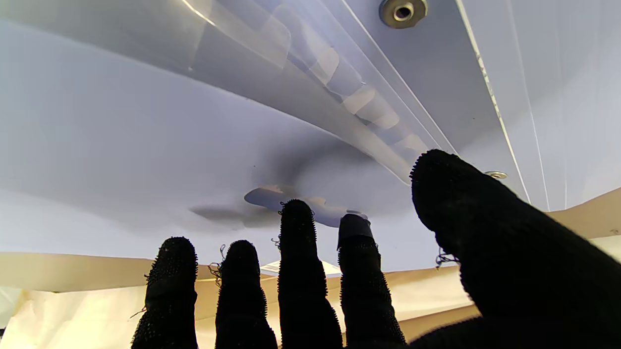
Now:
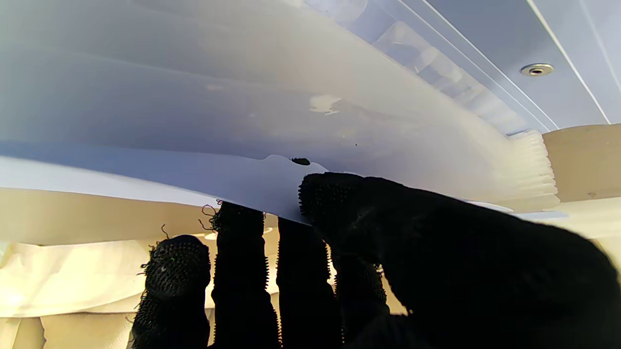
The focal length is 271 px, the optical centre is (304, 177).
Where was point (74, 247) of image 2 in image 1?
[88, 293]
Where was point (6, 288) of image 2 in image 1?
[15, 337]
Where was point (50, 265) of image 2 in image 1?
[63, 312]
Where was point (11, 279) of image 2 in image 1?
[22, 327]
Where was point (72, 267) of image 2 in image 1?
[84, 314]
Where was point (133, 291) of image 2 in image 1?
hidden
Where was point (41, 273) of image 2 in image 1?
[53, 320]
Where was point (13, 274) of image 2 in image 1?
[23, 323]
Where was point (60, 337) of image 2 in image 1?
out of view
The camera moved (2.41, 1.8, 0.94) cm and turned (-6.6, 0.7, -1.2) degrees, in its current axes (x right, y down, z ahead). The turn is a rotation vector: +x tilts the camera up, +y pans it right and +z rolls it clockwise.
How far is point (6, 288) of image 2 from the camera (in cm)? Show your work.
In image 1: (15, 337)
Lens distortion: too large to triangulate
Depth by eye ~ 53.6 cm
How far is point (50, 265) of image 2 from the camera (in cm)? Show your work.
In image 1: (63, 312)
Lens distortion: small
With the camera's turn undone = (63, 312) rotated by (6.6, -0.7, 1.2) degrees = (66, 271)
Shift in x = 66 - 50 = 16 px
Pixels from centre = 66 - 304 = -238 px
Depth = (focal length * move right - pixels from centre * move ahead) / shift = (271 * 2.41 - (-238) * 0.94) / 16 = (653.11 - (-223.72)) / 16 = 876.83 / 16 = 54.8 cm
